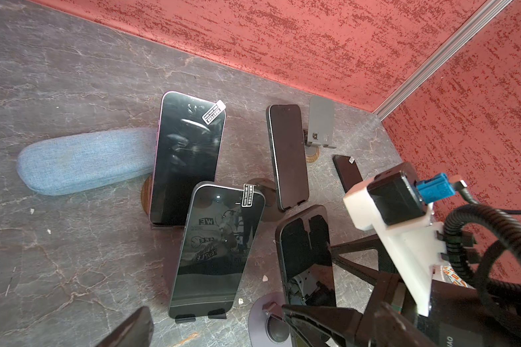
**Question:** which closer to fingertip, the black phone at (222,223) or the phone stand at (269,330)
**Answer:** The black phone.

